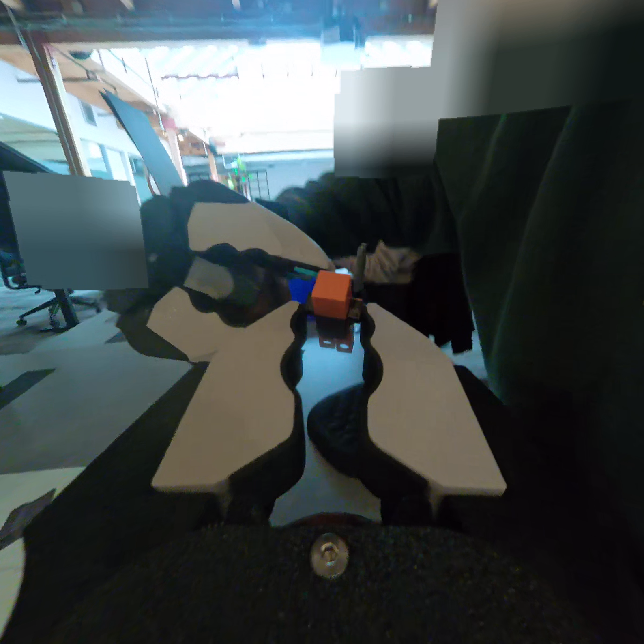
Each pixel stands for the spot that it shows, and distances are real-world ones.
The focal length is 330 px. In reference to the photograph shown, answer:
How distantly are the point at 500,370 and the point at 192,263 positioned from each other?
24.6 centimetres

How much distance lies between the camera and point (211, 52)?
477.2 cm

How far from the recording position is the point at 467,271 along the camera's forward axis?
1.043ft

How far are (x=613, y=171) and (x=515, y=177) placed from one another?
8.9cm

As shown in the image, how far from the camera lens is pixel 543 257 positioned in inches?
8.70

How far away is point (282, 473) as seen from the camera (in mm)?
71

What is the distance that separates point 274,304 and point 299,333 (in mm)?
98

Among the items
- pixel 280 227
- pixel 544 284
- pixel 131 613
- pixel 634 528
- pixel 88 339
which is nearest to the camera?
pixel 131 613

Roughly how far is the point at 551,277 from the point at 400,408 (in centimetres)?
19.9

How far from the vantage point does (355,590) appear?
1.75 inches

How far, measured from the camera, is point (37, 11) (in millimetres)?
3870

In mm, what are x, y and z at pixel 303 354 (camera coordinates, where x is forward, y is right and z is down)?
(539, -30, 53)

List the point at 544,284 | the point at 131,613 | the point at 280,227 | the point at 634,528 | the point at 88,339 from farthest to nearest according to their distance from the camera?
1. the point at 88,339
2. the point at 544,284
3. the point at 634,528
4. the point at 280,227
5. the point at 131,613

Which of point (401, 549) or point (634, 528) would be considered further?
point (634, 528)

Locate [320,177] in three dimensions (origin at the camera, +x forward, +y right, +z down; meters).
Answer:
(0.361, -0.001, -0.158)

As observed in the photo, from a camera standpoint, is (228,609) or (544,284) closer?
(228,609)

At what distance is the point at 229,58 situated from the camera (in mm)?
4872

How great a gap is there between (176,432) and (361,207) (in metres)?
0.321

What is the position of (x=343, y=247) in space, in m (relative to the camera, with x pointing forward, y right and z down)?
(0.368, 0.025, -0.083)

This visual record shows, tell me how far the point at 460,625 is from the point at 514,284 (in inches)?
9.87

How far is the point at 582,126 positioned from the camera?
0.690ft

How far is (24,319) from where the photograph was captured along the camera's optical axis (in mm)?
3451

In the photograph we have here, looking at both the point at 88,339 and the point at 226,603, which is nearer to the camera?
the point at 226,603
